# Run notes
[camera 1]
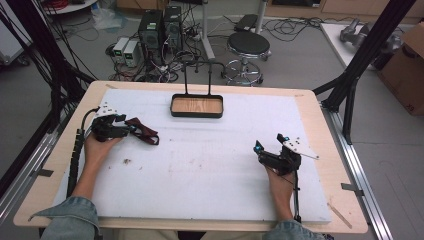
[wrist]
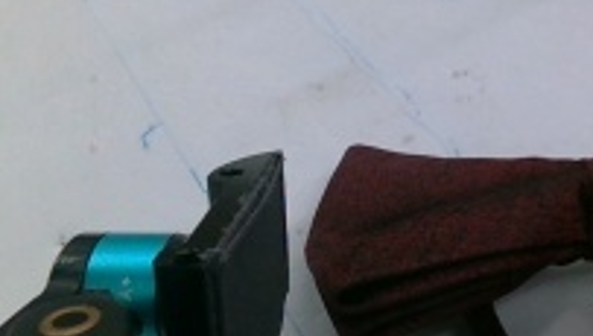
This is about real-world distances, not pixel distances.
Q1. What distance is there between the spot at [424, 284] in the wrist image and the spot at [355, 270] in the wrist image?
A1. 1.1 centimeters.

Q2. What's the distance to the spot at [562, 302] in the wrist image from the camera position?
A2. 12.3 centimeters.

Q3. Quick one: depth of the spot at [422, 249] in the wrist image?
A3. 9.3 centimeters.

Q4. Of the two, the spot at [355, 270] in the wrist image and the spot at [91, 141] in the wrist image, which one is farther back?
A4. The spot at [91, 141] in the wrist image.

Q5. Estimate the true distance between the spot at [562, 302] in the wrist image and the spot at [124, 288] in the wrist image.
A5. 8.7 centimeters.

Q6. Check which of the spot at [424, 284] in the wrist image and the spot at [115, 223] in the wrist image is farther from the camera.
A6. The spot at [115, 223] in the wrist image.

